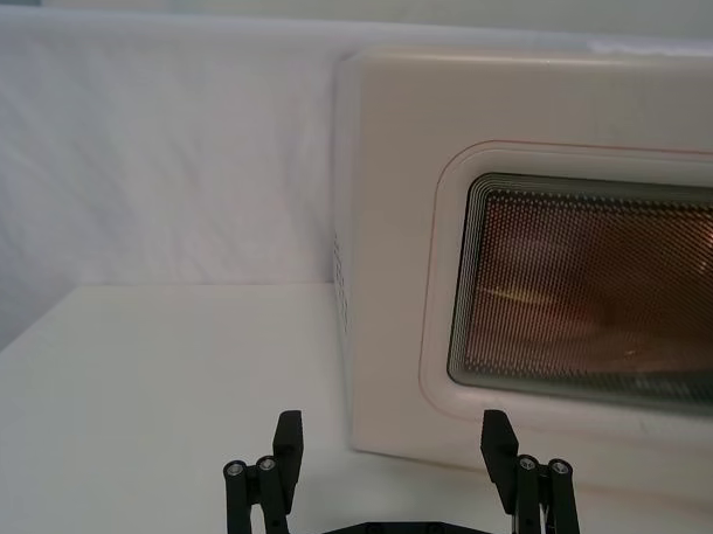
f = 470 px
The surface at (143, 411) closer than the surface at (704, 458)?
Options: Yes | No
No
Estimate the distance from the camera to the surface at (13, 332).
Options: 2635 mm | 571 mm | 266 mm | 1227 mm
571 mm
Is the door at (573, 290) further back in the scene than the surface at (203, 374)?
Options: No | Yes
No
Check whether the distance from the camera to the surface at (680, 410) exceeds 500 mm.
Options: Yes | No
No
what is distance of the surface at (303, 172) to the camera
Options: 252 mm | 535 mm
535 mm
